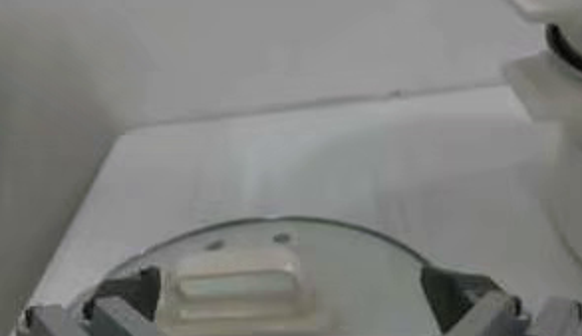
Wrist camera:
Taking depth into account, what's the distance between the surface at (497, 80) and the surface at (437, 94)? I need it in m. I get 0.07 m.
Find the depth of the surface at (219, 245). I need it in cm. Its depth is about 52 cm.
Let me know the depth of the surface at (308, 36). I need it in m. About 0.71 m from the camera.
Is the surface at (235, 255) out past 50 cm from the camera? No.
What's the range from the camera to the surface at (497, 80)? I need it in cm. 74 cm.
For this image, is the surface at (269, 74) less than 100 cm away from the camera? Yes.
